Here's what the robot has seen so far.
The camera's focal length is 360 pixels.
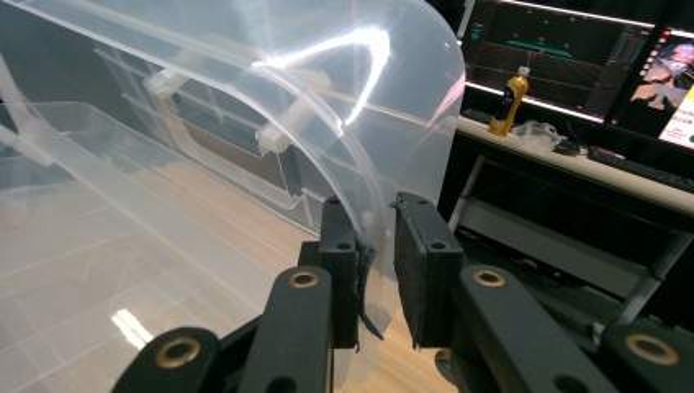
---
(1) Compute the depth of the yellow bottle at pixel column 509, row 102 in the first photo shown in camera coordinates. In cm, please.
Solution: Depth: 111.6 cm.
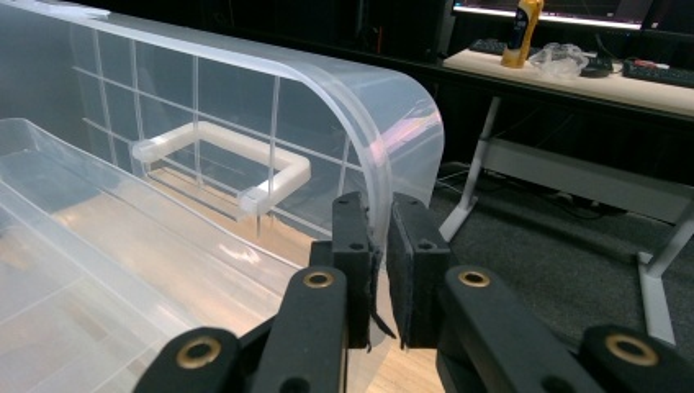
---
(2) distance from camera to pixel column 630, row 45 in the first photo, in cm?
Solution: Pixel column 630, row 45 in the first photo sits about 112.0 cm away.
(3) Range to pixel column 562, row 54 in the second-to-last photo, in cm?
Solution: About 122.9 cm.
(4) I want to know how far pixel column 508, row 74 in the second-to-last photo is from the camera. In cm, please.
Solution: Looks like 133.6 cm.
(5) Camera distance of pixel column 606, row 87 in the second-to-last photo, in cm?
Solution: I'd say 119.3 cm.
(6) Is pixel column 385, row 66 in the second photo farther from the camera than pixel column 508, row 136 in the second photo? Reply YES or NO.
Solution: NO
